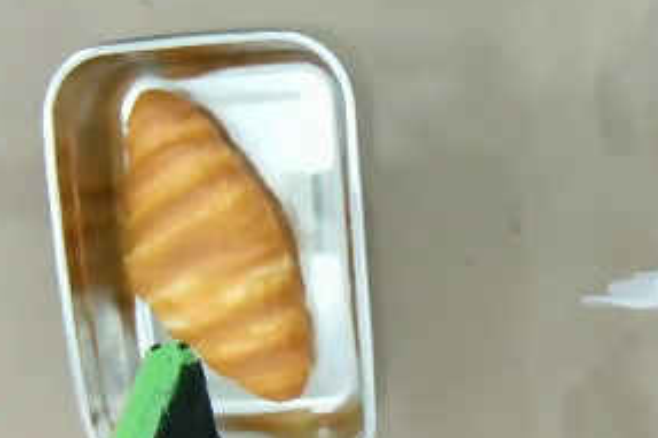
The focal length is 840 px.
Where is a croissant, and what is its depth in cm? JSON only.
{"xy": [212, 262], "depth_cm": 32.7}
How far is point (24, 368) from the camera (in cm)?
38.1
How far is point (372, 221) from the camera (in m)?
0.369
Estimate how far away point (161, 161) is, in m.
0.333
